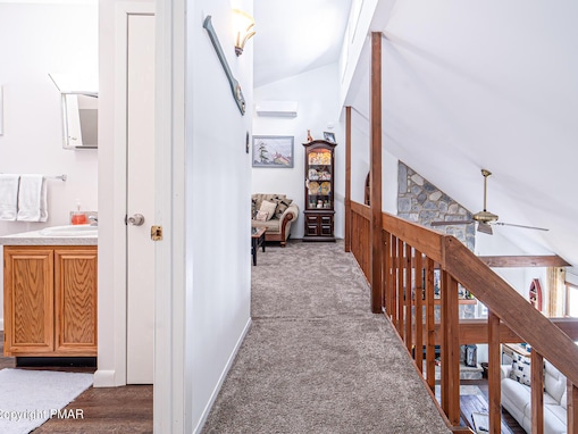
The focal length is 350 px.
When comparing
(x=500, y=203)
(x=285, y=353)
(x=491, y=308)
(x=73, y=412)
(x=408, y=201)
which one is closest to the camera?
(x=491, y=308)

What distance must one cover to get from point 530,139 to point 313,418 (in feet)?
8.32

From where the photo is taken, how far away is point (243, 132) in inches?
100

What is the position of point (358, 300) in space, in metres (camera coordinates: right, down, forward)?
(0.64, 0.76, 3.12)

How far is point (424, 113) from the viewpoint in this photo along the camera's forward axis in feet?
11.9

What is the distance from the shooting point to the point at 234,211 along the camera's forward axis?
2286 millimetres

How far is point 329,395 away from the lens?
1.77 m

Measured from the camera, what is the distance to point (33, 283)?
7.51ft

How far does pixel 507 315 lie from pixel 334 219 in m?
5.41

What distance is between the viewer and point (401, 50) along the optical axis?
2.98m

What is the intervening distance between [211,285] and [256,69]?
5.07m

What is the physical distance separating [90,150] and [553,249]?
578 cm

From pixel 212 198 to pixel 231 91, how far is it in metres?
0.74

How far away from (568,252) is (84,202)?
5633 mm

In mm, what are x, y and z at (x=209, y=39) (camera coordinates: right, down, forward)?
(-371, -840, 1677)

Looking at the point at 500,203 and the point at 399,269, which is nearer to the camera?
the point at 399,269

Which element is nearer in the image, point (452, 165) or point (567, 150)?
point (567, 150)

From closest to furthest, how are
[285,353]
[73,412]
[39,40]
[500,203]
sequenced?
[73,412] → [285,353] → [39,40] → [500,203]

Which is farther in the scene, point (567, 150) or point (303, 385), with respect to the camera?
point (567, 150)

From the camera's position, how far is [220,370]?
1898 mm

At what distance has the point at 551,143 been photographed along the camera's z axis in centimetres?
241

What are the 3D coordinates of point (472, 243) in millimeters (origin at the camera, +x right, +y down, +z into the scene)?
(3780, 548, 6833)

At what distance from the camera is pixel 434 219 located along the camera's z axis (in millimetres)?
6732
